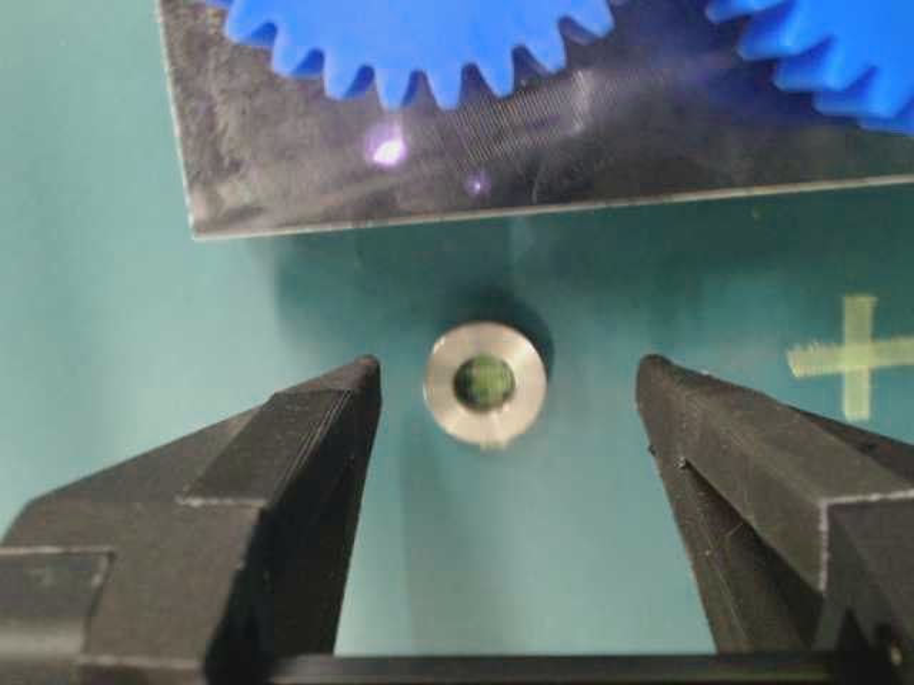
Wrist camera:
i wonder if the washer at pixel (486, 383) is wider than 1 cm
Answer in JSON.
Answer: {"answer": true}
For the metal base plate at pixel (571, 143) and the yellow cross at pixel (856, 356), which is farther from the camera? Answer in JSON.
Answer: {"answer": "yellow cross"}
